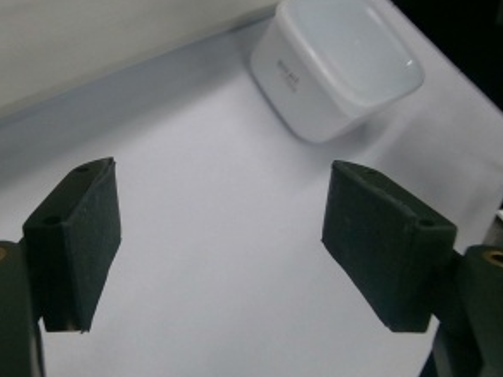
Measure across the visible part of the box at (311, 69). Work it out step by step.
Physical size ≈ 13.0 cm
Edges: (267, 99), (385, 20)
Apparent size = √((385 - 267)² + (99 - 20)²) = 142 px
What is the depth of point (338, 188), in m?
0.10
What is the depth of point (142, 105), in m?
0.28
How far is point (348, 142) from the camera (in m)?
0.35
